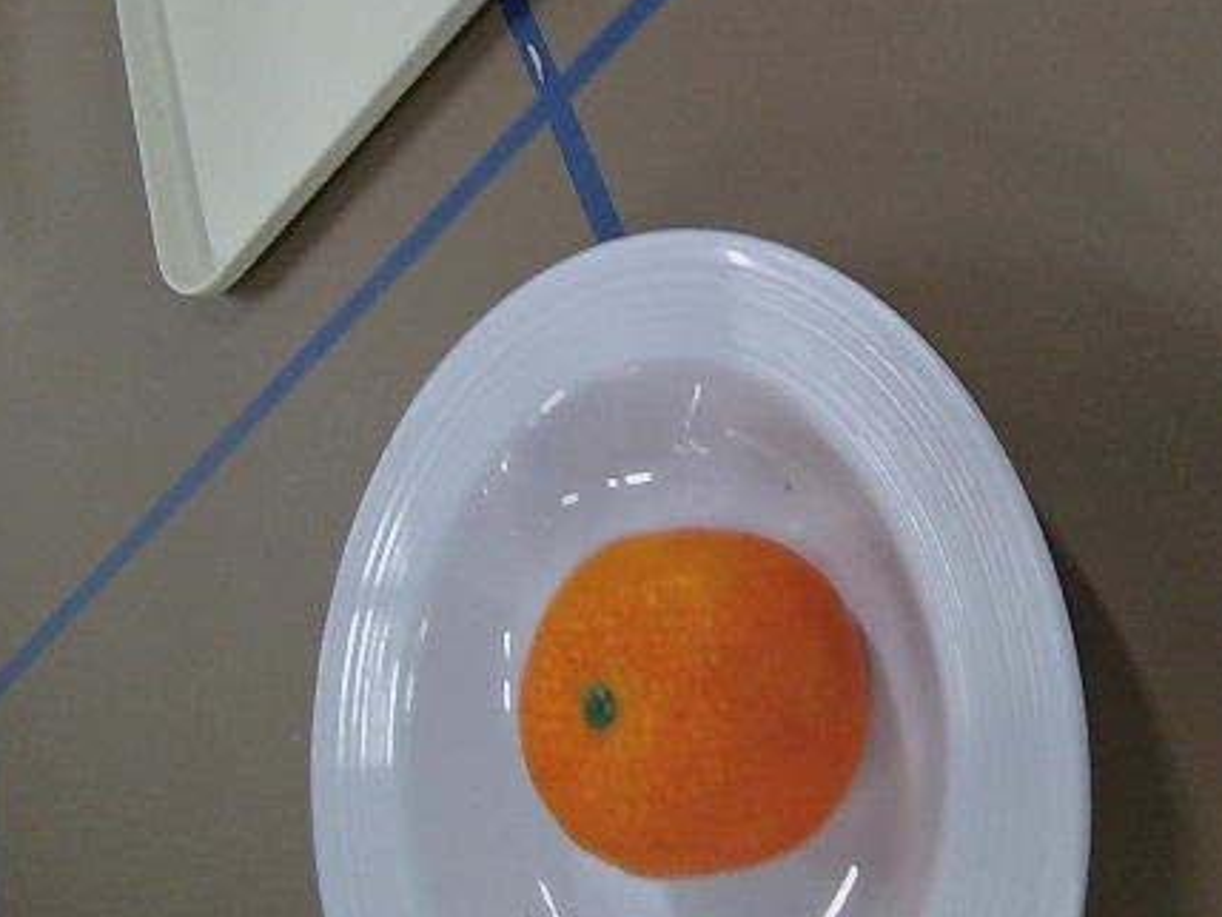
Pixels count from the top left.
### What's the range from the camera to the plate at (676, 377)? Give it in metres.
0.292 metres

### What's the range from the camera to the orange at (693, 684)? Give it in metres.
0.248 metres

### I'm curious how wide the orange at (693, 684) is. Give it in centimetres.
7.1 centimetres

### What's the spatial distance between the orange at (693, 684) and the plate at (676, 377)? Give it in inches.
2.8 inches

